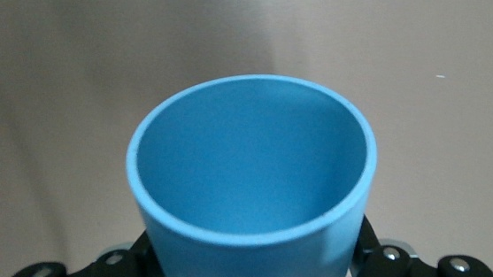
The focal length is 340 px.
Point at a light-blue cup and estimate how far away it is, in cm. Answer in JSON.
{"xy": [250, 169], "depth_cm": 16.0}
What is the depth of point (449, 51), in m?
0.252
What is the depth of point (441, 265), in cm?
10.4
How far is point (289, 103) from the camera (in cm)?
14.6
